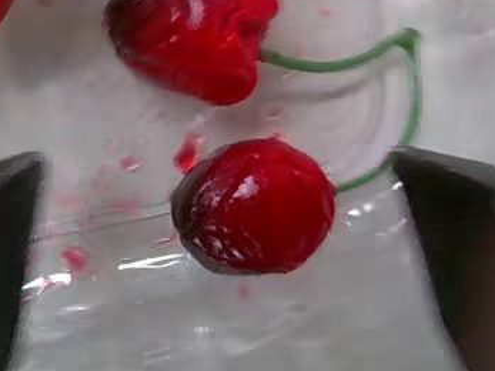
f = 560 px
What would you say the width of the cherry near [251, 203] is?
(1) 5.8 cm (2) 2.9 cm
2
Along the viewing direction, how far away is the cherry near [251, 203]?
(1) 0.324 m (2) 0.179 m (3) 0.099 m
3
